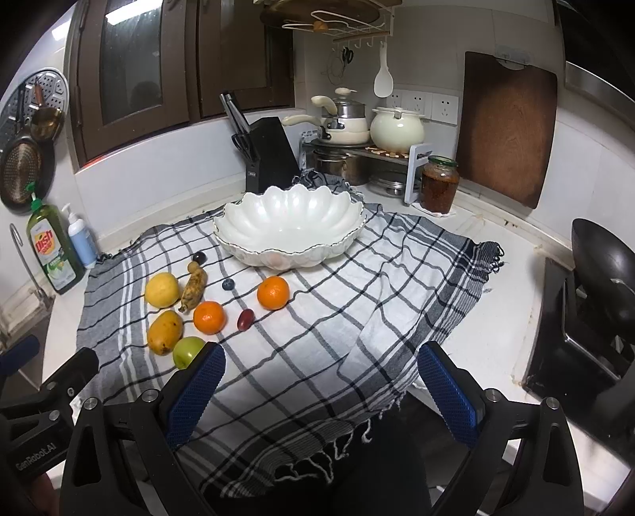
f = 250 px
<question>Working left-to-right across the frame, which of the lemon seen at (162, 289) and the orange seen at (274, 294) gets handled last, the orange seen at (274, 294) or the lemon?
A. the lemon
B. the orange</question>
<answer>B.</answer>
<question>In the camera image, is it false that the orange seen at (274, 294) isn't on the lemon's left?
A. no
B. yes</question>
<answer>A.</answer>
